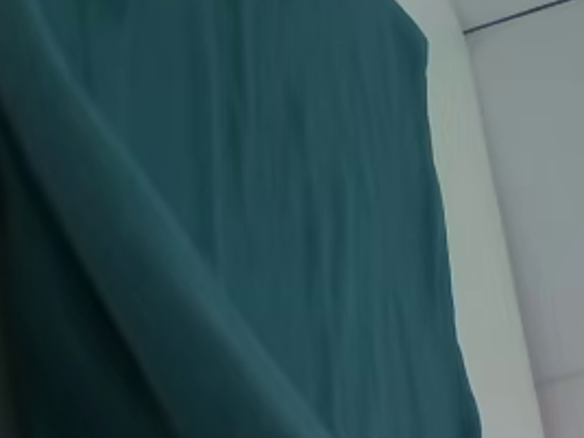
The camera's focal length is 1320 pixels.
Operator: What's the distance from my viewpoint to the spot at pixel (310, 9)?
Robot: approximately 61.4 cm
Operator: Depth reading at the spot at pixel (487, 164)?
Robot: approximately 116.5 cm
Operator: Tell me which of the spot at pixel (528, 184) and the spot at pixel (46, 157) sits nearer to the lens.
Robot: the spot at pixel (46, 157)
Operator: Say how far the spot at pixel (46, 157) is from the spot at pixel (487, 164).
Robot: approximately 92.8 cm
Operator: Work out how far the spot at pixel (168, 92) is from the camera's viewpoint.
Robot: approximately 38.7 cm
